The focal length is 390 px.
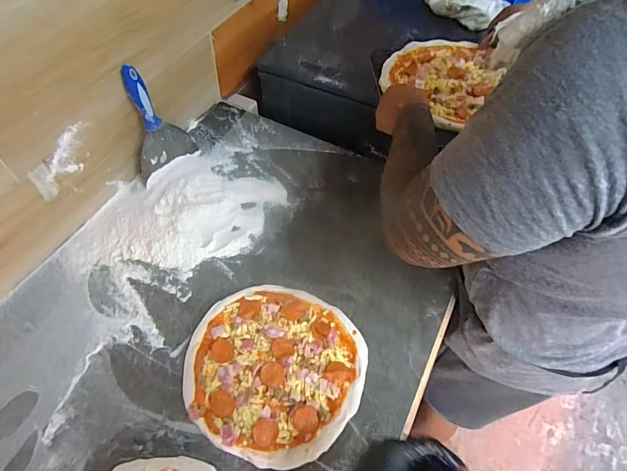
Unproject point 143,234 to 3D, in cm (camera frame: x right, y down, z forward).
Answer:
(-32.8, -0.2, 72.8)

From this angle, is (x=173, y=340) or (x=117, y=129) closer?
(x=173, y=340)

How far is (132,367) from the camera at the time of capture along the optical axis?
1.994 ft

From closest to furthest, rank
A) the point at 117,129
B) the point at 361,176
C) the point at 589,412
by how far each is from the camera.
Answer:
the point at 117,129
the point at 361,176
the point at 589,412

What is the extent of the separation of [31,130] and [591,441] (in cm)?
192.7

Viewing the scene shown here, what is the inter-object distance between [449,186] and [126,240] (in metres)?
0.597

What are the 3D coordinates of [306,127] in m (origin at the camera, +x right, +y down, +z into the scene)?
(-0.018, -0.261, 0.946)

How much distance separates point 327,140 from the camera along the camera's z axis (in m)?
0.939

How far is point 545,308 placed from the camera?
539 mm

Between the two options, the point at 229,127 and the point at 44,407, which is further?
the point at 229,127

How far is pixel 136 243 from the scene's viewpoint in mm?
721

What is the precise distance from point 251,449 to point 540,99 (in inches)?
21.40

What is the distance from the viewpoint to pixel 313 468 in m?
0.541

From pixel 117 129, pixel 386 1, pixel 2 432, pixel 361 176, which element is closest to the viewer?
pixel 2 432

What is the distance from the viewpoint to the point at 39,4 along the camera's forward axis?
56.6cm

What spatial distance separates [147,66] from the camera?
740mm

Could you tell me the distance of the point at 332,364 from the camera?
617mm

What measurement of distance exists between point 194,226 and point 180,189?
10.6cm

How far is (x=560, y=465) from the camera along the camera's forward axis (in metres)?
1.392

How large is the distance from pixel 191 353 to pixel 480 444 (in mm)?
1251

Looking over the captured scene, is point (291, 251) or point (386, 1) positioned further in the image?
point (386, 1)

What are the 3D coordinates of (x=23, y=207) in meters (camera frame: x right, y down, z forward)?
(-0.493, -0.047, 0.637)

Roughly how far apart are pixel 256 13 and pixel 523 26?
772mm
